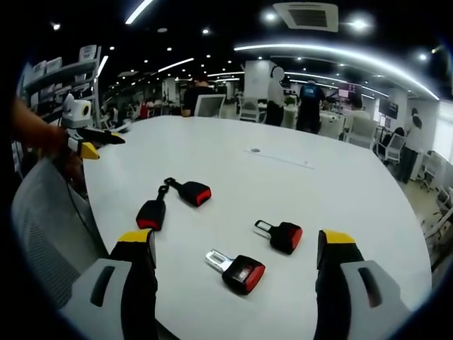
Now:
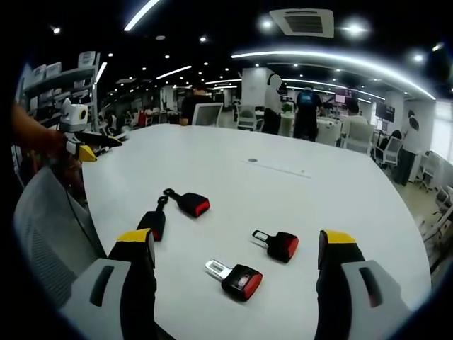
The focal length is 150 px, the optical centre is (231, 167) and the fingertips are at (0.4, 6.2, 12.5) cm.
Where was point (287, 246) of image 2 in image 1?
[291, 237]
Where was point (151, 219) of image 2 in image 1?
[151, 208]
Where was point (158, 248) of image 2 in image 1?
[158, 239]
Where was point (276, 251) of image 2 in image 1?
[279, 241]
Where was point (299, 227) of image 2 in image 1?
[302, 218]
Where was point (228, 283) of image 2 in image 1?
[229, 275]
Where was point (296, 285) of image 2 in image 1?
[300, 278]
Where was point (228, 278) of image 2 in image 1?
[230, 269]
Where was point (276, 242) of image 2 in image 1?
[279, 233]
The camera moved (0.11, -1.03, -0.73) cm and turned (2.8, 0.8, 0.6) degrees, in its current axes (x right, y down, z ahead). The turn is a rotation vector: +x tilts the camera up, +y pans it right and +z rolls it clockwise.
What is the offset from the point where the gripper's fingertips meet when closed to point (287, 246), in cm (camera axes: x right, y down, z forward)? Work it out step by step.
Same point in image 1: (291, 237)
Lens distortion: too large to triangulate
Depth ≈ 21.1 cm
Right of the camera ≈ 9.4 cm
Down from the camera ≈ 13.2 cm
From the fingertips = (right, down, depth) - fingertips = (9.4, 13.2, 21.1) - (0.4, 6.2, 12.5) = (9.0, 7.0, 8.6) cm
Between the fingers? no
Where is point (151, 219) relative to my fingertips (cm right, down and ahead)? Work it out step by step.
Same point in image 1: (151, 208)
Lens distortion: too large to triangulate
Depth ≈ 26.6 cm
Right of the camera ≈ -16.5 cm
Down from the camera ≈ 10.8 cm
From the fingertips = (right, down, depth) - fingertips = (-16.5, 10.8, 26.6) - (0.4, 6.2, 12.5) = (-16.9, 4.6, 14.1) cm
Between the fingers? no
